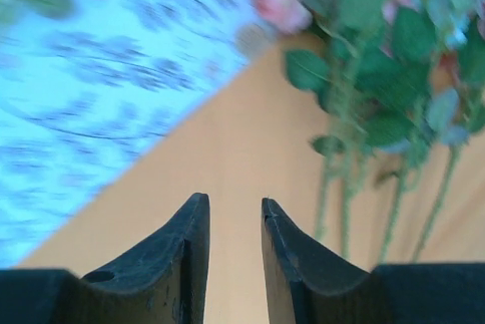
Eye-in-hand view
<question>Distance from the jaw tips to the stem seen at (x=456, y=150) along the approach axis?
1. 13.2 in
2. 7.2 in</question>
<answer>2</answer>
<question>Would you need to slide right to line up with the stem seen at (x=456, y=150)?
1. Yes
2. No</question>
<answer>1</answer>
